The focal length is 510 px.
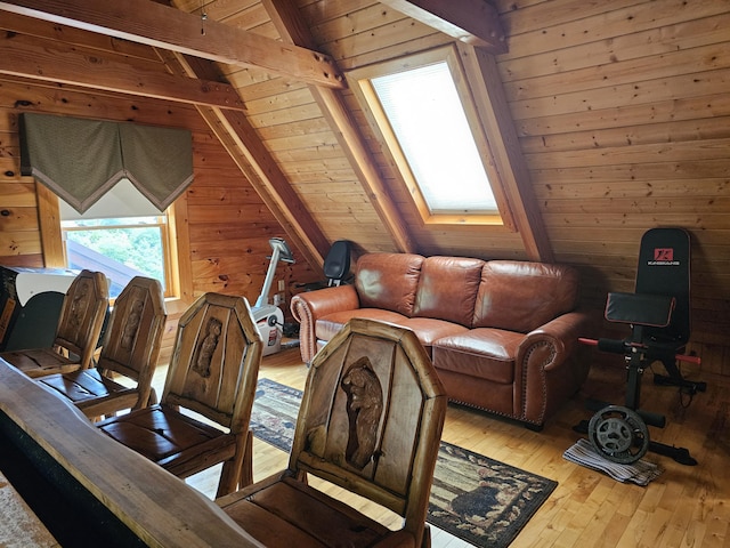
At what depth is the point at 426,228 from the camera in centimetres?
430

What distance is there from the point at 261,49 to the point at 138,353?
5.93 feet

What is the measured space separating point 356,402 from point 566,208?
2.53 metres

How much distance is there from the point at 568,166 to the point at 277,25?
199cm

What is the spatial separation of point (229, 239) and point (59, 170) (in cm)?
157

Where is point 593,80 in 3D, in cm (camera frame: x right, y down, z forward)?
(115, -98, 259)

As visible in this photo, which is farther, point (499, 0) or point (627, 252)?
point (627, 252)

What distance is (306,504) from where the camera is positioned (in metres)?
1.41

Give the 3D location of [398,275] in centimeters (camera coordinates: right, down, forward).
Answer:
(29, 1, 439)

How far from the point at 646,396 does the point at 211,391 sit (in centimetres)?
311

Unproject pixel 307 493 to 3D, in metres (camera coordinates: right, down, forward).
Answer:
(-0.16, 0.63, 1.46)

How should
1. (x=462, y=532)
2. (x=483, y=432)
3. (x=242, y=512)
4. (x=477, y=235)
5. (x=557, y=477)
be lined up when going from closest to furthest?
(x=242, y=512) → (x=462, y=532) → (x=557, y=477) → (x=483, y=432) → (x=477, y=235)

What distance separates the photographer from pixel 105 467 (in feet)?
2.92

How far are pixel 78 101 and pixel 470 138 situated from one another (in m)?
2.87

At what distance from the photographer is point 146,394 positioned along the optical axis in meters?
2.13

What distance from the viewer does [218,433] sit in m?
1.82

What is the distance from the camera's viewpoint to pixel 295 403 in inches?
141

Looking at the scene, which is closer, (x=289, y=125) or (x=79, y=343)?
(x=79, y=343)

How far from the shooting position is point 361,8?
117 inches

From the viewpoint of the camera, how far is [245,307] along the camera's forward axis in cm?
185

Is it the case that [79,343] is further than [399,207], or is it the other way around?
[399,207]

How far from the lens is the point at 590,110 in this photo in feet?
8.99

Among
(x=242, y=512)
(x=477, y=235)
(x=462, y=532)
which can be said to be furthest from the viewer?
(x=477, y=235)
